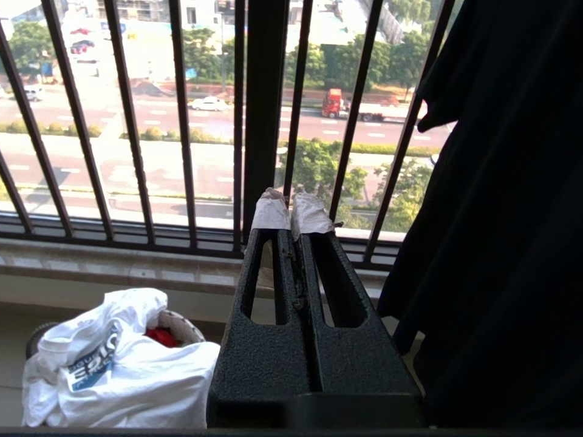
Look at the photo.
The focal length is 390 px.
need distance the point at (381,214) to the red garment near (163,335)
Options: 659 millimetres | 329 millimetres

659 millimetres

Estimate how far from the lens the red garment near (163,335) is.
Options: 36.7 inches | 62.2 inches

36.7 inches

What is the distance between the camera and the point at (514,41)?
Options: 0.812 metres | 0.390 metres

0.390 metres

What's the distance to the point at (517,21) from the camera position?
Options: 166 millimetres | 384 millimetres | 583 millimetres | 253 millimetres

384 millimetres

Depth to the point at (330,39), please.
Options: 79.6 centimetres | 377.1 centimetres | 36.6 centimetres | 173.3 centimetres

79.6 centimetres

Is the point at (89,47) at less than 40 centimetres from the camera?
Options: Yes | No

No

